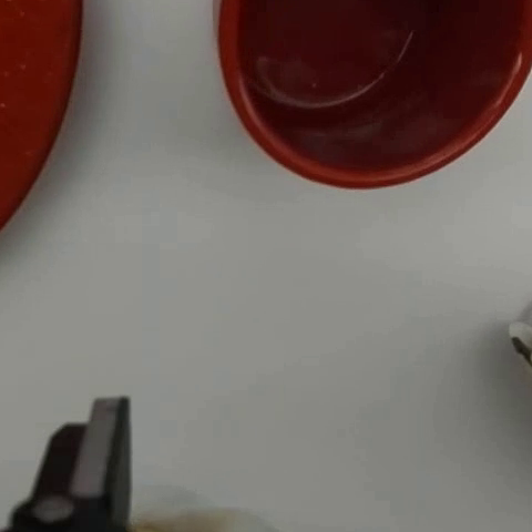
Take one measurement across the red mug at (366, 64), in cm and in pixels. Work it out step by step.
Real span ~ 9.0 cm
Opposite edges: (221, 64), (531, 64)
Span in pixels = 531 - 221 = 310 px
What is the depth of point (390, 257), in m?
0.34
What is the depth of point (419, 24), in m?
0.30
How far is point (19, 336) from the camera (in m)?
0.35
